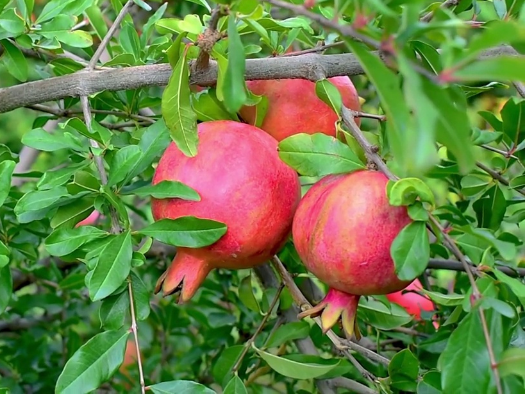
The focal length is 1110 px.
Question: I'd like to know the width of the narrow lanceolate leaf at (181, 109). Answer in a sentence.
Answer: The narrow lanceolate leaf at (181, 109) is roughly 20 millimeters across.

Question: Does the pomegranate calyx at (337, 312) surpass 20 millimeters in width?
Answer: yes

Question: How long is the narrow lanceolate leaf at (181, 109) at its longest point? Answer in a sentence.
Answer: The real-world length of the narrow lanceolate leaf at (181, 109) comes to approximately 66 millimeters.

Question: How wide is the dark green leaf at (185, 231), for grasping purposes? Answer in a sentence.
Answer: Side to side, the width of the dark green leaf at (185, 231) is about 19 millimeters.

